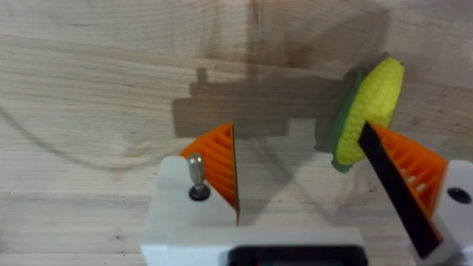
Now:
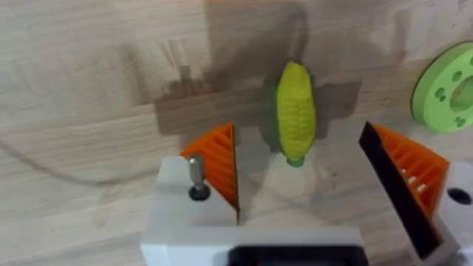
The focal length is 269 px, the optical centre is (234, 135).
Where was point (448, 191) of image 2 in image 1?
on the gripper
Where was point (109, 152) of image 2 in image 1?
[154, 102]
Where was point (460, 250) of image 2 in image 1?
on the gripper
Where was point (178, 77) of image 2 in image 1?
[257, 38]
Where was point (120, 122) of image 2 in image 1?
[177, 71]
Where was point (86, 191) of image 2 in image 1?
[115, 137]
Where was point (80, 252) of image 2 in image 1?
[87, 201]
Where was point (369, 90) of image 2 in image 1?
[445, 111]
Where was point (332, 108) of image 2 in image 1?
[401, 120]
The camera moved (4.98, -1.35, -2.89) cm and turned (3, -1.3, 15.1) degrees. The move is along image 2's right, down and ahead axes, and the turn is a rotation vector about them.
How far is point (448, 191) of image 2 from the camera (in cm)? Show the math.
Match in image 1: it moves with the camera, so can't triangulate
Depth ≈ 11.1 cm
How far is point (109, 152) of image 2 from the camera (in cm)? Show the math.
Match in image 1: (154, 102)
Lens distortion: small
Corrected for the turn = (154, 102) rotated by (-3, 1.3, -15.1) degrees = (157, 137)
Parallax in x = 157 - 109 = 48 px
Pixels from centre = 157 - 234 = -77 px
Depth = (focal length × move right - pixels from centre × move ahead) / parallax = (269 × 4.98 - (-77) × (-2.89)) / 48 = (1339.62 - 222.53) / 48 = 1117.09 / 48 = 23.3 cm
